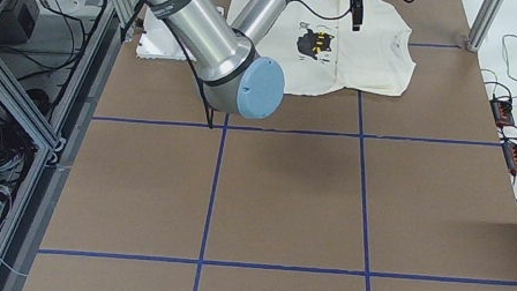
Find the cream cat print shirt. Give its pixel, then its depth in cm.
(316, 46), 145.2 cm
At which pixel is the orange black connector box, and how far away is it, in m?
(503, 113), 1.377 m
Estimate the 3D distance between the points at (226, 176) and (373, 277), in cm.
45.7
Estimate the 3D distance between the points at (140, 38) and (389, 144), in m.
0.902
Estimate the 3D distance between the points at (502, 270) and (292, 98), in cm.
72.5
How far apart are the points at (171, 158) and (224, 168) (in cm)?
15.3
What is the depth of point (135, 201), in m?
1.117
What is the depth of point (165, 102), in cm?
130.9
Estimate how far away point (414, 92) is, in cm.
133.8
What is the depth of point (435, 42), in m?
1.469
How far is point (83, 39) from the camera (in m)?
2.457
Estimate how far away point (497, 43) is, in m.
1.620
